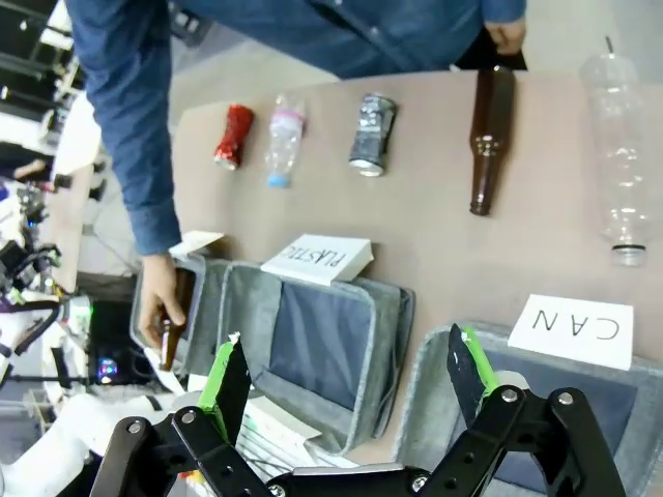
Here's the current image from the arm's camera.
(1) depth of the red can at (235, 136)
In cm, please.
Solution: about 67.7 cm
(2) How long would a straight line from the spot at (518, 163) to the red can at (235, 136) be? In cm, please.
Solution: about 50.0 cm
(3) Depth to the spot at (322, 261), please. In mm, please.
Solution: about 455 mm
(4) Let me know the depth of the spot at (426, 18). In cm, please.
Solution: about 40.3 cm
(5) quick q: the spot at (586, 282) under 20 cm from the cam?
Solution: no
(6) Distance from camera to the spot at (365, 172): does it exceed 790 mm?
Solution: no
